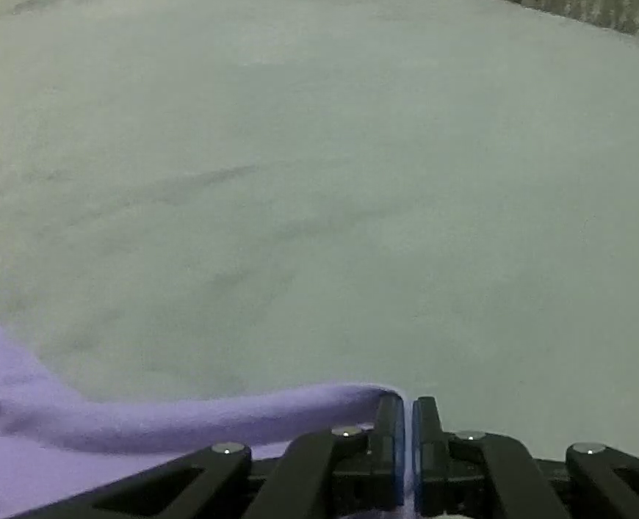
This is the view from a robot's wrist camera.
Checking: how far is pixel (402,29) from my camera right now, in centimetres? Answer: Close to 70 cm.
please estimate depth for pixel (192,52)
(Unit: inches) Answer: Close to 23 in.
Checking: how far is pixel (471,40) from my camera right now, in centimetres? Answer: 68 cm or so.
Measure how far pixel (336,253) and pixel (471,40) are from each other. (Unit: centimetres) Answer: Approximately 54 cm.
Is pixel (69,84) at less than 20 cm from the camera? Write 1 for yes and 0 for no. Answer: 0
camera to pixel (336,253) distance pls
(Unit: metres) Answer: Estimated at 0.27 m.
